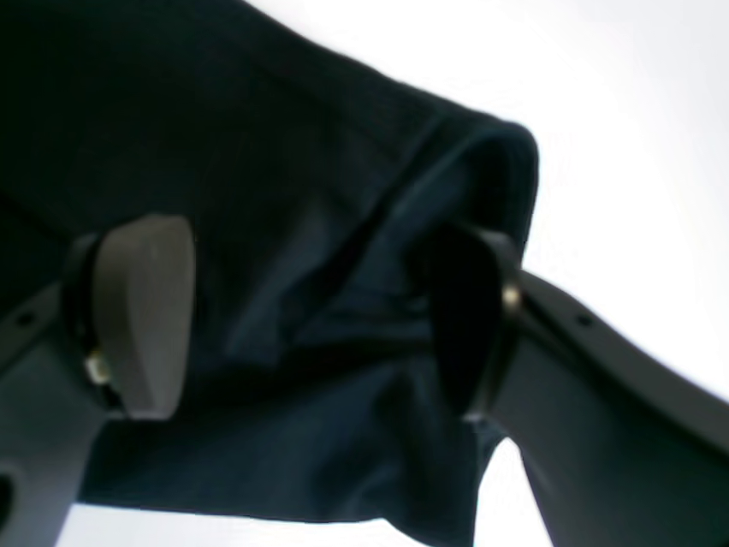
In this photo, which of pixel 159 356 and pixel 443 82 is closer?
pixel 159 356

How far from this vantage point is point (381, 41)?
0.18 metres

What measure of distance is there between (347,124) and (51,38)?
3.53 inches

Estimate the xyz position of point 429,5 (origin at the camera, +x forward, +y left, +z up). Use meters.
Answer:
(0.193, -0.025, 0.108)

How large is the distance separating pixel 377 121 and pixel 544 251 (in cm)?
12.3

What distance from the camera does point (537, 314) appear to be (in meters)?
0.08

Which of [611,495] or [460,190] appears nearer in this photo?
[611,495]

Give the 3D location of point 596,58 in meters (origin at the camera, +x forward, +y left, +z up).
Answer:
(0.240, -0.110, 0.103)

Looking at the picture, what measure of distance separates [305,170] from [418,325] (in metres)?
0.07

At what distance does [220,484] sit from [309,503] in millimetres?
33

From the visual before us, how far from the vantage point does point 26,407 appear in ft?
0.21

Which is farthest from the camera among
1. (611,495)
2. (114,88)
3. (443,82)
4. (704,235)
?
(704,235)

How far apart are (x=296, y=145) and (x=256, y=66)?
0.108 ft

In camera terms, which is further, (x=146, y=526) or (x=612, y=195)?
(x=612, y=195)

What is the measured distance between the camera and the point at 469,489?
0.544ft

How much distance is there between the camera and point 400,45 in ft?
0.61

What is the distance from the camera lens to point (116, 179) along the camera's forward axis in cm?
13.2

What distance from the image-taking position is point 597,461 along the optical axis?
2.71 inches

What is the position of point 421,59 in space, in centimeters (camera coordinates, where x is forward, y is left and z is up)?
(19.1, -2.2, 8.5)

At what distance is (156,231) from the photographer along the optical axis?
0.08m

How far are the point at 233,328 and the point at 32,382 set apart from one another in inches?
3.11

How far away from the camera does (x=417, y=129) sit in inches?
5.08

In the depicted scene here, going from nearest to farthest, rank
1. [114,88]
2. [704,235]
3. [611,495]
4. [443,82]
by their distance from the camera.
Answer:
[611,495]
[114,88]
[443,82]
[704,235]
